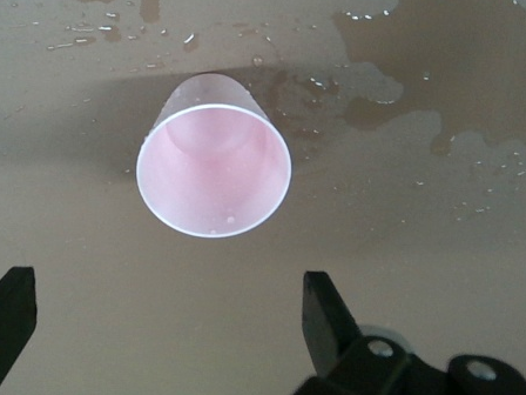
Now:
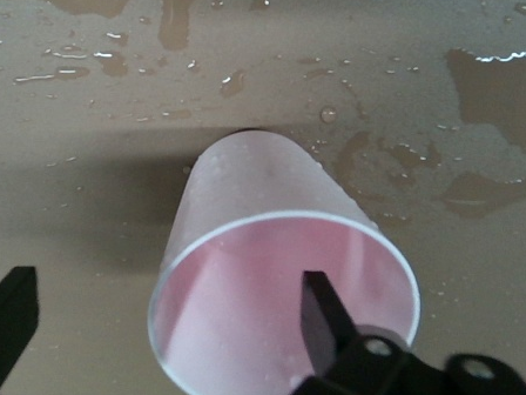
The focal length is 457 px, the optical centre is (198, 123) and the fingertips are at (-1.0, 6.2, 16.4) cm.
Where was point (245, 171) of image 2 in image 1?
[192, 91]
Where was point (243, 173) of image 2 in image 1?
[191, 92]
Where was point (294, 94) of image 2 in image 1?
[233, 48]
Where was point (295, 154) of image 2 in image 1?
[229, 83]
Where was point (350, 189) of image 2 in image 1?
[277, 112]
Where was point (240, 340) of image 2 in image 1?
[197, 201]
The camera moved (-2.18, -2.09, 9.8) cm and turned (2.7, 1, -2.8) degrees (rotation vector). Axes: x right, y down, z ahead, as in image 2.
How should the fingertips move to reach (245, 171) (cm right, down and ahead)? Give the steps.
Match in image 1: (192, 91)
Lens distortion: small
Without the rotation = (192, 91) rotated by (-2.7, -1, 2.8) degrees = (185, 112)
Disparity in x = 185 - 245 = -60 px
Pixels from centre = 185 - 198 = -13 px
Depth = (focal length × move right - pixels from centre × move ahead) / disparity = (457 × (-2.18) - (-13) × 9.8) / (-60) = (-996.26 - (-127.4)) / (-60) = -868.86 / (-60) = 14.5 cm
Right of the camera = (x - centre x) × depth / focal length = (245 - 198) × 14.5 / 457 = 1.5 cm
Down from the camera = (y - centre y) × depth / focal length = (171 - 123) × 14.5 / 457 = 1.5 cm
From the fingertips = (right, down, depth) - fingertips = (1.5, 1.5, 14.5) - (-1.0, 6.2, 16.4) = (2.5, -4.7, -1.9) cm
Between the fingers? no
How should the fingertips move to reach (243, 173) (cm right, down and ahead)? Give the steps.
Match in image 1: (191, 92)
Lens distortion: small
Without the rotation = (191, 92) rotated by (-2.7, -1, 2.8) degrees = (184, 113)
Disparity in y = 113 - 173 = -60 px
Pixels from centre = 113 - 123 = -10 px
Depth = (focal length × move down - pixels from centre × move ahead) / disparity = (457 × (-2.09) - (-10) × 9.8) / (-60) = (-955.13 - (-98)) / (-60) = -857.13 / (-60) = 14.3 cm
Right of the camera = (x - centre x) × depth / focal length = (243 - 198) × 14.3 / 457 = 1.4 cm
Down from the camera = (y - centre y) × depth / focal length = (173 - 123) × 14.3 / 457 = 1.6 cm
From the fingertips = (right, down, depth) - fingertips = (1.4, 1.6, 14.3) - (-1.0, 6.2, 16.4) = (2.4, -4.6, -2.1) cm
Between the fingers? no
